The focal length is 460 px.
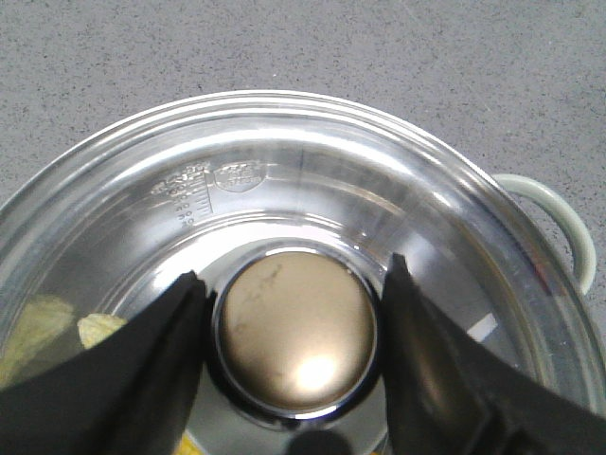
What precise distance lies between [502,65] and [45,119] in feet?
1.321

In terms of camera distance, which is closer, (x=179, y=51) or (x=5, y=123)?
(x=5, y=123)

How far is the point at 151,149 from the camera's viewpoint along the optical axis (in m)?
0.206

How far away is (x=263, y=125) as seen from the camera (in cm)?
21.5

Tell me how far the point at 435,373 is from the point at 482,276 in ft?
0.410

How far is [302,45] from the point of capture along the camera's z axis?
43.4 cm

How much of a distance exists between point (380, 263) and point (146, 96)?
0.260 meters

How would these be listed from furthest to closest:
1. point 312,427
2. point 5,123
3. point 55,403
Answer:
point 5,123
point 312,427
point 55,403

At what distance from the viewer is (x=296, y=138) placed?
21.7cm

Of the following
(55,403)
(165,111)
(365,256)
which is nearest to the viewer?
(55,403)

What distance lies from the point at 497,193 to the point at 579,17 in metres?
0.399

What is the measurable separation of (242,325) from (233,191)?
134 mm

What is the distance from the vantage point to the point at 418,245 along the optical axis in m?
0.221

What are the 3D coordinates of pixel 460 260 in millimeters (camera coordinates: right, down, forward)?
(70, 24, 208)

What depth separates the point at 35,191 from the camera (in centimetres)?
18.7

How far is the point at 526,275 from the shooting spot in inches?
7.49

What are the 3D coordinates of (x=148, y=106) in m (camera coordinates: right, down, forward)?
(-0.129, -0.082, 0.385)

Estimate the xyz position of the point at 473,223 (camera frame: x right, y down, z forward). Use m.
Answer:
(0.074, 0.007, 0.202)

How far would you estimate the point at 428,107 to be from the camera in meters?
0.410

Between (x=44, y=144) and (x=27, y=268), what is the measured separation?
0.210 metres

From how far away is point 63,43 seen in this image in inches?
16.18

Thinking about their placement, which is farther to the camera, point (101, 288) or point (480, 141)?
point (480, 141)

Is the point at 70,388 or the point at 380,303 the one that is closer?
the point at 70,388
